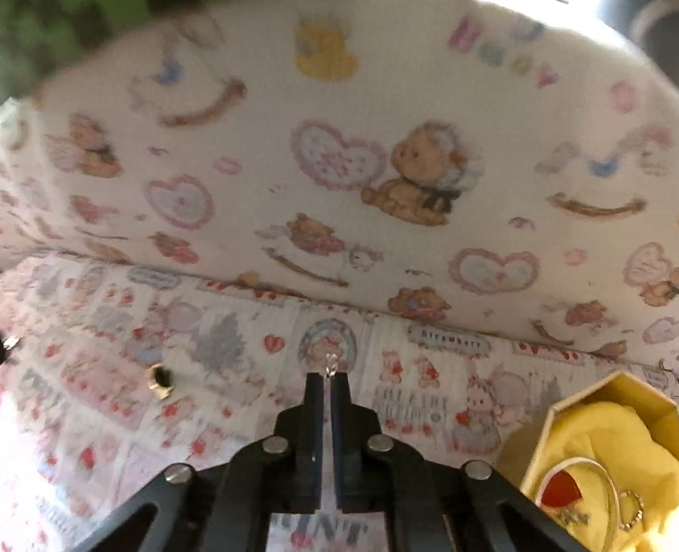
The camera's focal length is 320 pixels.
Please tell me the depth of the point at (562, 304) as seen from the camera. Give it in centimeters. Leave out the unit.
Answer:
11.6
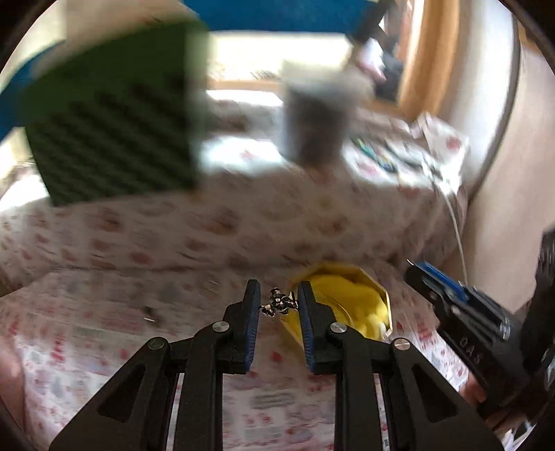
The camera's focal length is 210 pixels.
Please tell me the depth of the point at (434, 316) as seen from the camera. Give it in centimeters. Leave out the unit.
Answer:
25.8
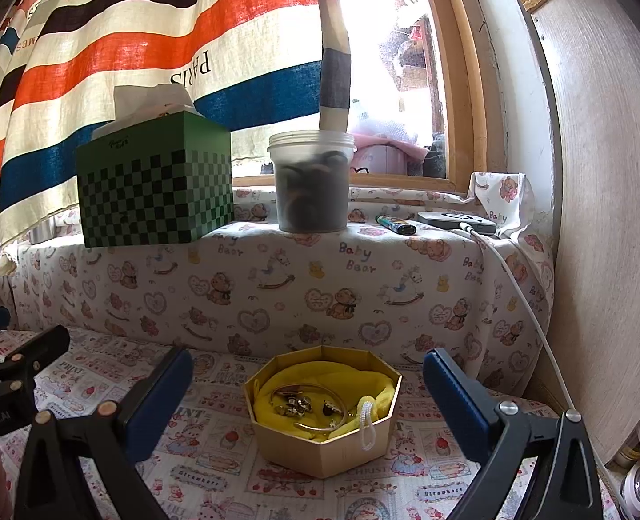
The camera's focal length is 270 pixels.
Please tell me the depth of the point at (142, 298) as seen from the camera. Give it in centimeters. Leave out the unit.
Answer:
28.9
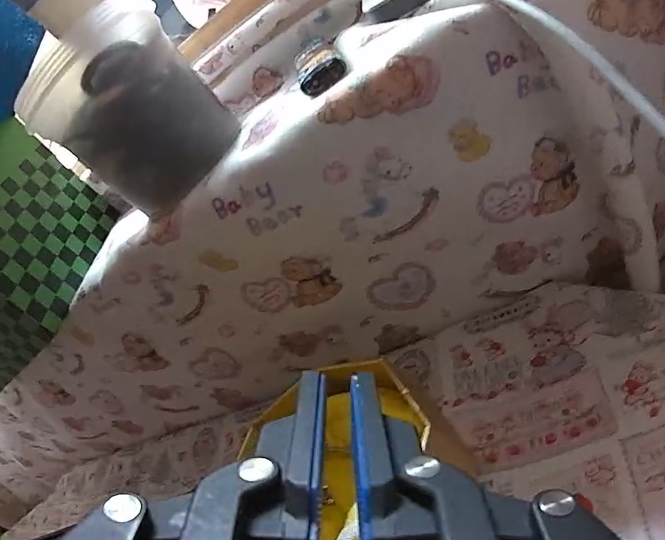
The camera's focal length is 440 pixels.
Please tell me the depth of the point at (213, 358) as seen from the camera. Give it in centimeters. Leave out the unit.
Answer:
26.6
